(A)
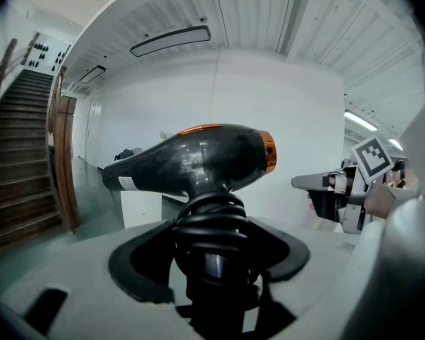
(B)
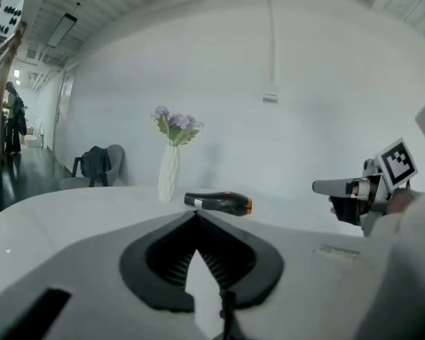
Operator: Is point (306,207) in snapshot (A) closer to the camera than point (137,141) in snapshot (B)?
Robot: no
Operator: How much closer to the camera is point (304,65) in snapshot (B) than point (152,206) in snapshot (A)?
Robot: 0.34 meters
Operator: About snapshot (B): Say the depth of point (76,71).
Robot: 1.21 meters
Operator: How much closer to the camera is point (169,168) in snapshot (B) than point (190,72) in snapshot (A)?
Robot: 0.95 meters
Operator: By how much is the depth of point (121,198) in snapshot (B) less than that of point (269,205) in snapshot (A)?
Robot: 1.01 meters
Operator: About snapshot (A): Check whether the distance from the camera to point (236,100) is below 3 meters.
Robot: yes
